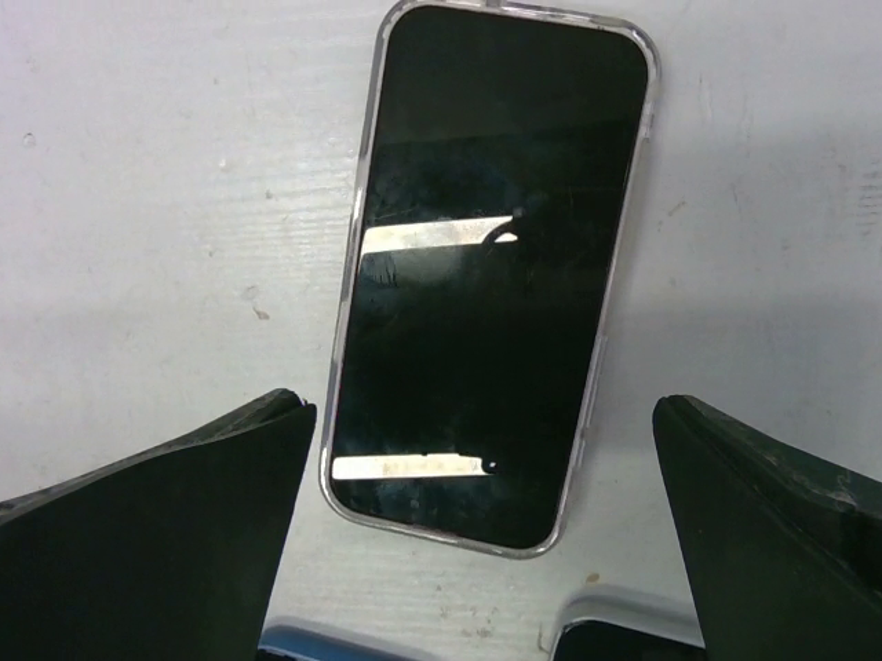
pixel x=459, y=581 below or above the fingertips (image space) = below
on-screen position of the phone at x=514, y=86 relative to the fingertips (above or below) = above
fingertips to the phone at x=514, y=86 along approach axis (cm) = 7
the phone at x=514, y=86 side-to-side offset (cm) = right: 1
